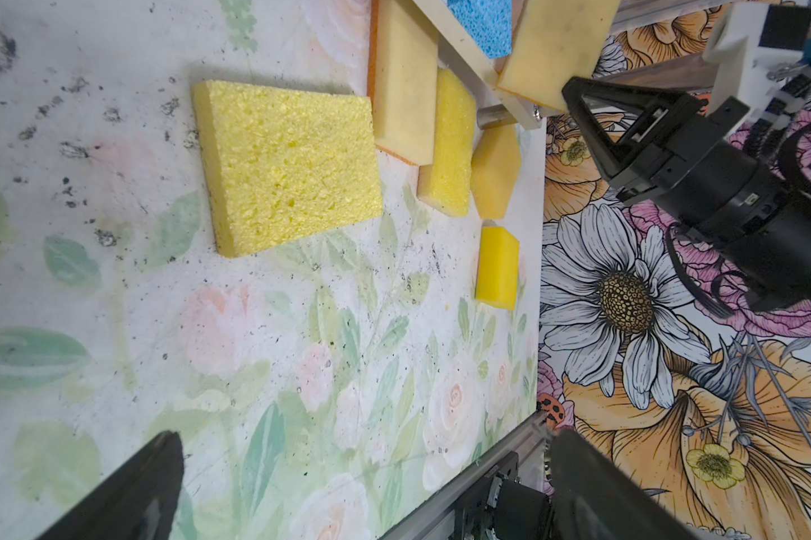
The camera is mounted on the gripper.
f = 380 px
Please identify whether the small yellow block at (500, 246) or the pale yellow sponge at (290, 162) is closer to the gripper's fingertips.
The pale yellow sponge.
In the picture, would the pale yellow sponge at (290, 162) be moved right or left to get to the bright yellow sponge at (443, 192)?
Right.
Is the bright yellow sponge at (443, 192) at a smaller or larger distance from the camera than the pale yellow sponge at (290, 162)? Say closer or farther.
Farther.
